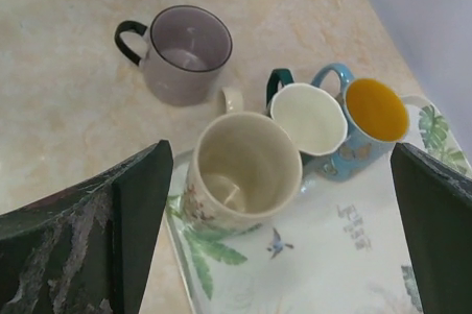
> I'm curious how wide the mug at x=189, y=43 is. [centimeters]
10.6 centimeters
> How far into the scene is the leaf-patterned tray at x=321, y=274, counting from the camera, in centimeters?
45.6 centimeters
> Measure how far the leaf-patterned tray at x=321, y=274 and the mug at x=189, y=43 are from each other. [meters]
0.310 meters
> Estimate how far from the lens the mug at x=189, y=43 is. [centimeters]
49.6 centimeters
